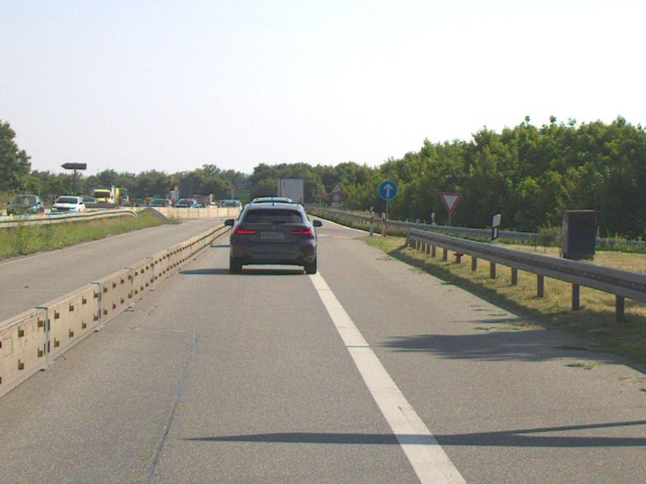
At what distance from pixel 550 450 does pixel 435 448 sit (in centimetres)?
73

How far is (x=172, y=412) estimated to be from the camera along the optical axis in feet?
56.3

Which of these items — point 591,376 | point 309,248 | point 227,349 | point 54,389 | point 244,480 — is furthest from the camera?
point 309,248

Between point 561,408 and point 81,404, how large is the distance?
3650 millimetres

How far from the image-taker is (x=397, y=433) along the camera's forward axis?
619 inches

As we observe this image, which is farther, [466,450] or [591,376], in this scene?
[591,376]

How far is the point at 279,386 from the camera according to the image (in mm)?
19593

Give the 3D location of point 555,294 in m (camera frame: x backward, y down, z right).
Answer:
(-36.21, 0.80, 3.60)

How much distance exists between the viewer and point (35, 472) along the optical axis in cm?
1330

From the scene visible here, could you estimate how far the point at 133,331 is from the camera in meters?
26.9

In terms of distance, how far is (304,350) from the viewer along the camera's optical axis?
24336 millimetres

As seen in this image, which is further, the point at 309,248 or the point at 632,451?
the point at 309,248

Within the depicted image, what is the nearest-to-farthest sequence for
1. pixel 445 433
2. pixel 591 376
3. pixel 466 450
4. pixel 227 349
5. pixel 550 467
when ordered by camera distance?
pixel 550 467
pixel 466 450
pixel 445 433
pixel 591 376
pixel 227 349

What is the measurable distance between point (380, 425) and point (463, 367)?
5483 mm

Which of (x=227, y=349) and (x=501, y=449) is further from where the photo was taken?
(x=227, y=349)

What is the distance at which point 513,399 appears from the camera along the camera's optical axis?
18.5 meters

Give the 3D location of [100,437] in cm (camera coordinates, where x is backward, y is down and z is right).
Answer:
(-1530, 127, -146)

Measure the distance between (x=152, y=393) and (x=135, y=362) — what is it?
3.53 m

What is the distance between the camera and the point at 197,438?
15.3 meters

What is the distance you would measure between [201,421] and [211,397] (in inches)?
88.1

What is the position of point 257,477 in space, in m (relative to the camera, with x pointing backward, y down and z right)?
(-13.21, 1.32, -0.37)

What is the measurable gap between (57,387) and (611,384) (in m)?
4.78

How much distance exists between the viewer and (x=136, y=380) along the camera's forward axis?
20093 millimetres
